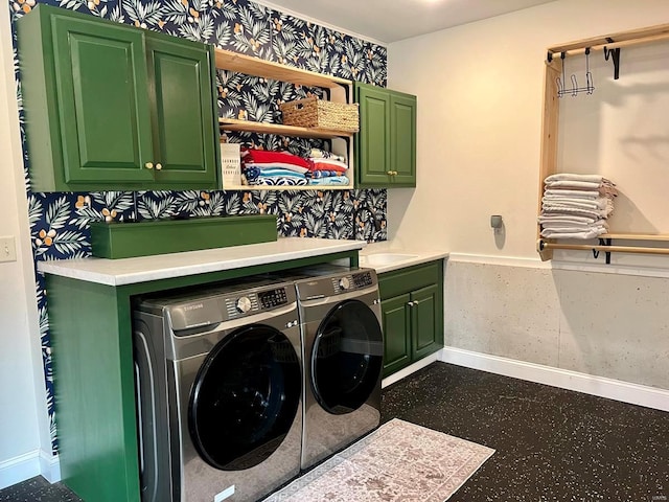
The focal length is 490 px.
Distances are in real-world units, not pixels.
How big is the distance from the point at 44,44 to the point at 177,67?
0.58m

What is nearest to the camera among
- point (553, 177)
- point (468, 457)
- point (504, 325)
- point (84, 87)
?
point (84, 87)

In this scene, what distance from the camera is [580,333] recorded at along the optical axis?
10.7ft

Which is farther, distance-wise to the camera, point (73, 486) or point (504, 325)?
point (504, 325)

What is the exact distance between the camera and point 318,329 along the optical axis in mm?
2361

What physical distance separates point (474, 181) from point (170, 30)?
7.49ft

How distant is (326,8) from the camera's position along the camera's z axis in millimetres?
3277

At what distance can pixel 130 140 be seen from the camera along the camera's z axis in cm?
220

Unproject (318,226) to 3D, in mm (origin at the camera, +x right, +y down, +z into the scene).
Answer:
(-121, -183, 3676)

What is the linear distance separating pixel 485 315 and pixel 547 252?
69 centimetres

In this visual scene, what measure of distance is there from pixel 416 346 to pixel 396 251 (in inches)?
32.1

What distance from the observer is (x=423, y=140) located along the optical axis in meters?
3.95

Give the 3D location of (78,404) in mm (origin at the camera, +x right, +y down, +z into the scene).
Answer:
(-1109, 665, 2145)

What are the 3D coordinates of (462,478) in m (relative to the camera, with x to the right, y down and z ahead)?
(0.60, 1.06, 2.30)

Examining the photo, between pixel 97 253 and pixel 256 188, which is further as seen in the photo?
pixel 256 188

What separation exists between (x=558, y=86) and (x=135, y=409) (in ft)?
10.1

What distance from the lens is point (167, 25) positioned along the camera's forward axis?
8.80 feet

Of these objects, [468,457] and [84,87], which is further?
[468,457]

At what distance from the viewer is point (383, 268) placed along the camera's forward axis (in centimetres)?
319

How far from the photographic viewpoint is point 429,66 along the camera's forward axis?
386 centimetres

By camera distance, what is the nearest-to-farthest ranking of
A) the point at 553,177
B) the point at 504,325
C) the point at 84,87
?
the point at 84,87
the point at 553,177
the point at 504,325

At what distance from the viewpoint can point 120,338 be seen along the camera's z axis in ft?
6.04

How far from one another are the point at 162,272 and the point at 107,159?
0.63 m
